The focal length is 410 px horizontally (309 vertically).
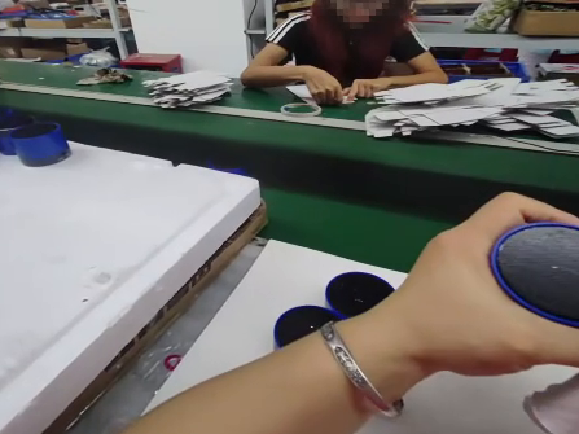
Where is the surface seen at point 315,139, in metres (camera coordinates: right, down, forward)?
(0.051, -0.195, 0.774)

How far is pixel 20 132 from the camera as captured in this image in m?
0.425

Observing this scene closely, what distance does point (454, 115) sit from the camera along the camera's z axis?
0.743 metres

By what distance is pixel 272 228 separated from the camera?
2.378 ft

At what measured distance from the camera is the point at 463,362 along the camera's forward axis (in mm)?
216

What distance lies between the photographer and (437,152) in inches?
28.34

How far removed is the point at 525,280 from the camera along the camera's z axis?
0.707 feet

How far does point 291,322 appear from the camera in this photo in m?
0.350

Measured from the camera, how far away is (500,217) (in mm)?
230

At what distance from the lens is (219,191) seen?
0.415 metres

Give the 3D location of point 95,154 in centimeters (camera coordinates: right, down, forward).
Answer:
(-24.3, -10.0, 48.0)
